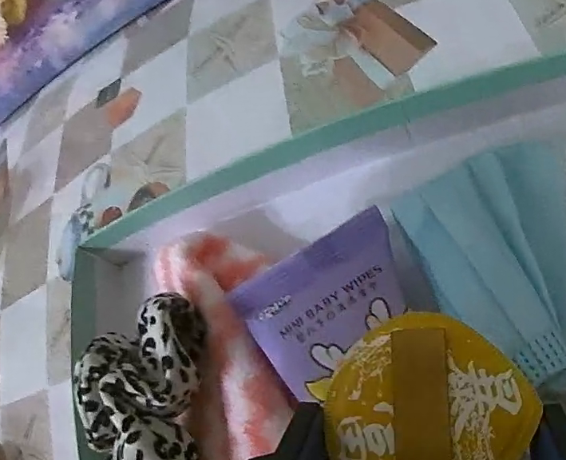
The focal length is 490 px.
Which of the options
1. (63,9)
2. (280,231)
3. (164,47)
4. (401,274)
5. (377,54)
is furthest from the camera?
(63,9)

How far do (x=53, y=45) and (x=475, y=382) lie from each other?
0.443 metres

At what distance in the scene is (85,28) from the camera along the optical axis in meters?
0.387

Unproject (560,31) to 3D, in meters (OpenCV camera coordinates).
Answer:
(0.126, -0.101, 0.196)

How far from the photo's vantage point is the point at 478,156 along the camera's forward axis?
0.163 meters

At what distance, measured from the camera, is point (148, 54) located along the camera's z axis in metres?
0.341

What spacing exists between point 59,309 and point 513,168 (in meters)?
0.262

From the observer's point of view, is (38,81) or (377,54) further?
(38,81)

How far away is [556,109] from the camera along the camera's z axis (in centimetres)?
17.8

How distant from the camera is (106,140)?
1.050 feet

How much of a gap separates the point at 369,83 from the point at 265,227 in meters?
0.086

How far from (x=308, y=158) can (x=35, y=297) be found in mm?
214

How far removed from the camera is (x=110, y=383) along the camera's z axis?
0.160 metres

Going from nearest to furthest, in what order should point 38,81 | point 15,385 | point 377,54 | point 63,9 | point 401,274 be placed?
point 401,274, point 377,54, point 15,385, point 63,9, point 38,81

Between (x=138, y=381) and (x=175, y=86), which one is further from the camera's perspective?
(x=175, y=86)

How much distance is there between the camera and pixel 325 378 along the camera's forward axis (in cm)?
15.5

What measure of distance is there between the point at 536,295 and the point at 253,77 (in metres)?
0.200

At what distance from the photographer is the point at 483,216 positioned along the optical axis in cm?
14.9

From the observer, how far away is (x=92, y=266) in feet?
0.792

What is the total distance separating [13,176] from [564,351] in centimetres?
42.1

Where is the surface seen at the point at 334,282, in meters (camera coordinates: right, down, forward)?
(0.017, 0.018, 0.166)

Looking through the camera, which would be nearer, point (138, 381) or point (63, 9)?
point (138, 381)

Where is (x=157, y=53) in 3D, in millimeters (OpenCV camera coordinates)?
(-97, -126, 334)
